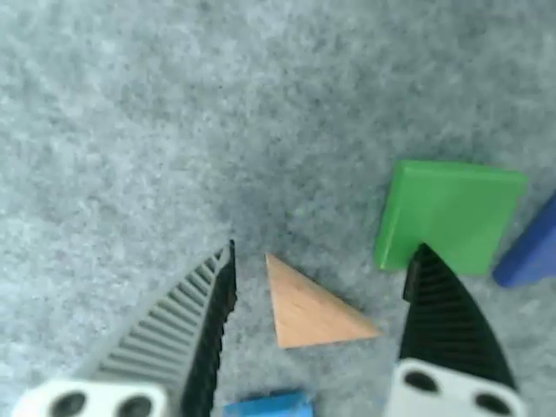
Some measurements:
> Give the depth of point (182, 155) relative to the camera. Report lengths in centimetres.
10.6 centimetres
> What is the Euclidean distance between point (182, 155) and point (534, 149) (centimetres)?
9.5 centimetres
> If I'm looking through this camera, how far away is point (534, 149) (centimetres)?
10.7 centimetres
